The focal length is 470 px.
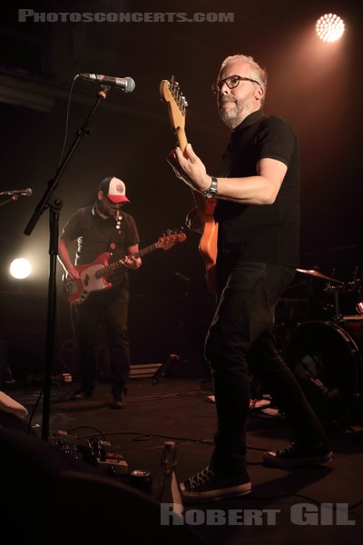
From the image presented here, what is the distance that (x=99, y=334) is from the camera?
683 cm

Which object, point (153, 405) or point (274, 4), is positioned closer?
point (153, 405)

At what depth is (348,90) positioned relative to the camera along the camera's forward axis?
6.58 metres

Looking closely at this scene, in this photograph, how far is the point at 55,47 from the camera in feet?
21.7

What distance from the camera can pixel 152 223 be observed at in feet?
26.3

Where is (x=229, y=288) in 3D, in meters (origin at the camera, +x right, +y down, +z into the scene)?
(0.23, 0.08, 2.29)

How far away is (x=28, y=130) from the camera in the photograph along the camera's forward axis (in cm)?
689

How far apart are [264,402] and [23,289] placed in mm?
3760

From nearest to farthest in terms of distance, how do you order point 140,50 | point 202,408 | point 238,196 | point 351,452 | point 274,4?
point 238,196 → point 351,452 → point 202,408 → point 274,4 → point 140,50

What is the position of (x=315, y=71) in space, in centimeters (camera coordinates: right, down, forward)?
(195, -293, 686)

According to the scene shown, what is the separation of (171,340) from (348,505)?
5.21 meters

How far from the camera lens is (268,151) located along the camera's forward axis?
7.19 ft

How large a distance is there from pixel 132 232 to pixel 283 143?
306cm

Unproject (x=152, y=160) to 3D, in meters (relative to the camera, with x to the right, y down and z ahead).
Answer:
(-0.49, -1.87, 7.84)

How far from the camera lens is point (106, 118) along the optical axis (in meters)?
7.30

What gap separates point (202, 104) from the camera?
7.99m

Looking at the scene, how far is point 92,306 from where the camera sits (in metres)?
4.98

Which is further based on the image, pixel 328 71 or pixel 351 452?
pixel 328 71

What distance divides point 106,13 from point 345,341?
18.8 ft

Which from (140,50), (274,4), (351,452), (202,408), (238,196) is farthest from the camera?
(140,50)

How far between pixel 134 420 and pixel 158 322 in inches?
134

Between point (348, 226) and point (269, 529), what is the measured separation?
6.19 m

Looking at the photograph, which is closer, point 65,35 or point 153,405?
point 153,405
